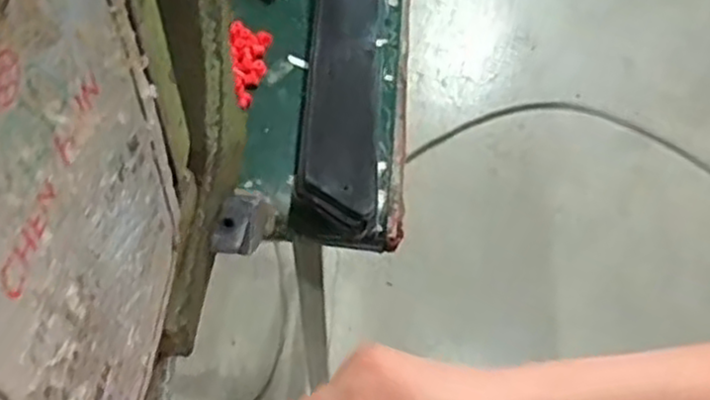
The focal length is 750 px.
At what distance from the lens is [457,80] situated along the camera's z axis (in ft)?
5.90

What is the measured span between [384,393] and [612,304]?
4.282ft

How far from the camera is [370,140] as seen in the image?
683mm

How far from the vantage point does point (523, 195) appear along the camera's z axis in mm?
1653

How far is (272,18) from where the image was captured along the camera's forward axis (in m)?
0.79

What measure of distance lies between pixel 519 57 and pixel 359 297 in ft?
2.56

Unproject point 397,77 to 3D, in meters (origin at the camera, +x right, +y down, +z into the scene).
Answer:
(0.041, -0.121, 0.740)

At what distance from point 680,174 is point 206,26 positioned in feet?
5.37

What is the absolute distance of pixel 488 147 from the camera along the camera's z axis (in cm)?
167.8

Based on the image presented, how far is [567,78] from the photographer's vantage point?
1.81 meters

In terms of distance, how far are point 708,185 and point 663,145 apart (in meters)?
0.13

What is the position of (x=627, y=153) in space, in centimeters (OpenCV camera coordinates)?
(61.3, -10.4, 170.5)

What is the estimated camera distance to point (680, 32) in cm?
191.4

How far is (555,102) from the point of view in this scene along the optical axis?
1.78 metres

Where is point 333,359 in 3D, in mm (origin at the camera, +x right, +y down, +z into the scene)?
(-40, 302, 1412)

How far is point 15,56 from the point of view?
9.9 centimetres

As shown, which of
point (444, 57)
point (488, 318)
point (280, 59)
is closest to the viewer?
point (280, 59)

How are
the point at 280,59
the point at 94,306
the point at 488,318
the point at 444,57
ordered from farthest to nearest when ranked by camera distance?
the point at 444,57 → the point at 488,318 → the point at 280,59 → the point at 94,306

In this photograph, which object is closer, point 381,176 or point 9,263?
point 9,263

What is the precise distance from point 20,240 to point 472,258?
1477mm

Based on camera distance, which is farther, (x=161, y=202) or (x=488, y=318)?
(x=488, y=318)

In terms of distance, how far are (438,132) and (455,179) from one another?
115 mm

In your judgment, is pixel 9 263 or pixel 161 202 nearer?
pixel 9 263
